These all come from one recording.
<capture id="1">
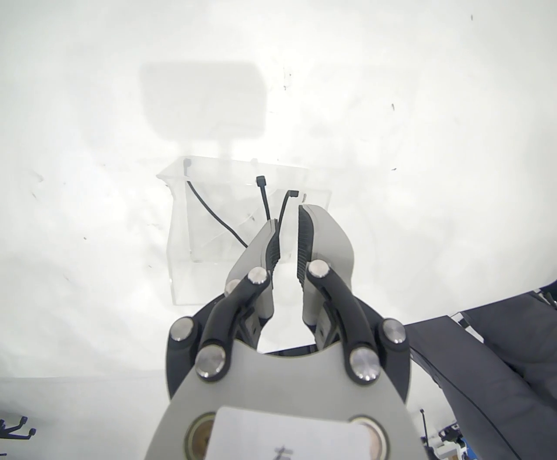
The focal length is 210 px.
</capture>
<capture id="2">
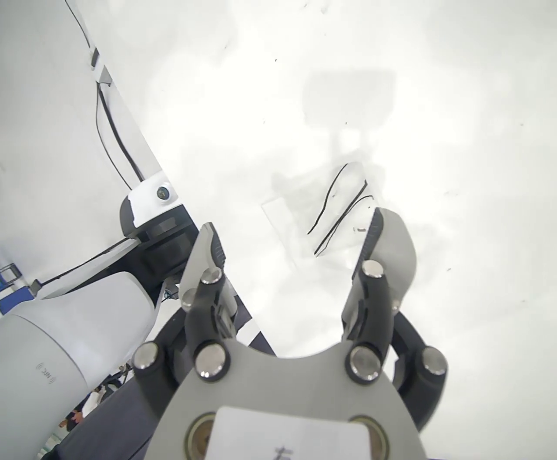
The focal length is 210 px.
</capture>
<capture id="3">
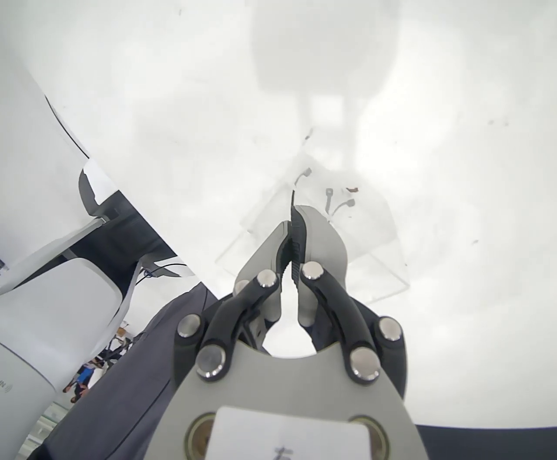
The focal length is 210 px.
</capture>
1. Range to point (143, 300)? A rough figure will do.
90 inches
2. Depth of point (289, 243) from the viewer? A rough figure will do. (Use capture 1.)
7 inches
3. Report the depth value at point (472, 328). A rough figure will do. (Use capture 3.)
7 inches
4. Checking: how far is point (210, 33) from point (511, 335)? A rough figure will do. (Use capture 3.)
13 inches
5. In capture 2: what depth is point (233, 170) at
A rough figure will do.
9 inches
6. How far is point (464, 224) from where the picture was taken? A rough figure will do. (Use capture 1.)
8 inches
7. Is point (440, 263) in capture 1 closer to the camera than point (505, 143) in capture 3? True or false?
False
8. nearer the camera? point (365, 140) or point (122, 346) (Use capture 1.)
Point (365, 140)
